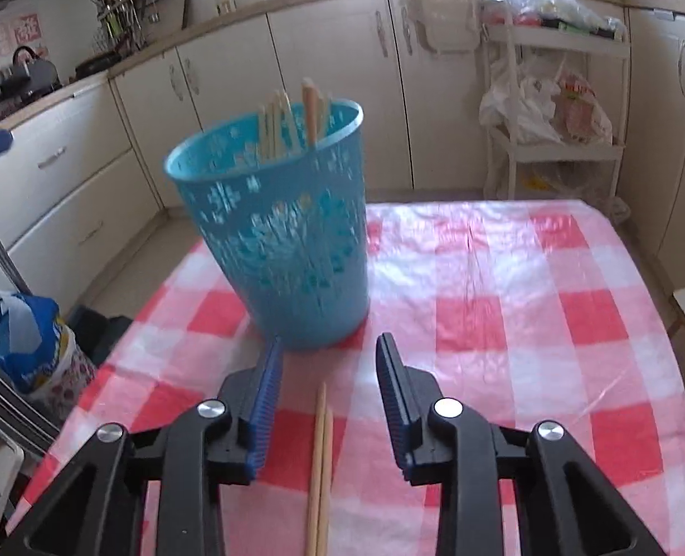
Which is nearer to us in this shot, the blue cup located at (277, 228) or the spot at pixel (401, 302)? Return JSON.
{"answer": "blue cup located at (277, 228)"}
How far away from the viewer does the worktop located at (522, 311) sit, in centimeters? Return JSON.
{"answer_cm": 24.9}
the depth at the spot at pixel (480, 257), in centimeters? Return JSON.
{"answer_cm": 30.5}
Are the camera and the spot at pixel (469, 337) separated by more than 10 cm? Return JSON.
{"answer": true}
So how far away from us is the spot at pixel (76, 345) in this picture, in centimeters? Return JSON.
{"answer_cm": 59.3}
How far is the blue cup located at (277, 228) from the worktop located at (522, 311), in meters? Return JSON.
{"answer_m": 0.201}
